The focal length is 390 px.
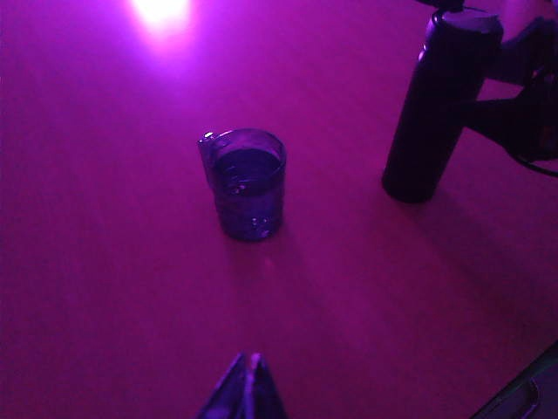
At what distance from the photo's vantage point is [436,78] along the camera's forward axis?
364 mm

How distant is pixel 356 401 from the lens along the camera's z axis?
0.339 meters

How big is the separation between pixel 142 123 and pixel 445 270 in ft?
1.475

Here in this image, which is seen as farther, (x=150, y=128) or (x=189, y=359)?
(x=150, y=128)

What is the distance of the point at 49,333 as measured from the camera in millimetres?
374

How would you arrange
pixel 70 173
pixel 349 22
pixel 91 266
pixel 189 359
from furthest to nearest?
pixel 349 22, pixel 70 173, pixel 91 266, pixel 189 359

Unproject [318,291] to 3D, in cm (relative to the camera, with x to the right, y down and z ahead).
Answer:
(3.3, 8.3, 40.5)

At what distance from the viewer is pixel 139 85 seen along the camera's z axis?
63.6 cm

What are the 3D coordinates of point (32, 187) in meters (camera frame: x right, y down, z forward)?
(-0.314, -0.029, 0.493)

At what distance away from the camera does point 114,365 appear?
0.356m

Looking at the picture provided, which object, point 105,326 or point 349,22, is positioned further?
point 349,22

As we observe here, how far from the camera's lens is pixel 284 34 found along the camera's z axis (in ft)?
2.458

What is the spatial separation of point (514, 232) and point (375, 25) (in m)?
0.507

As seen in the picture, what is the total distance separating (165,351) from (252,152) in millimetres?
217

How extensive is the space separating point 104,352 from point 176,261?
109mm

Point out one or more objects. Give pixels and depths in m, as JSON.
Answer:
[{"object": "thermos cup", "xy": [432, 113], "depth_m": 0.389}]

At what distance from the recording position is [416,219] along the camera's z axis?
0.468 metres

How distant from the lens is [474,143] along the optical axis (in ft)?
1.826
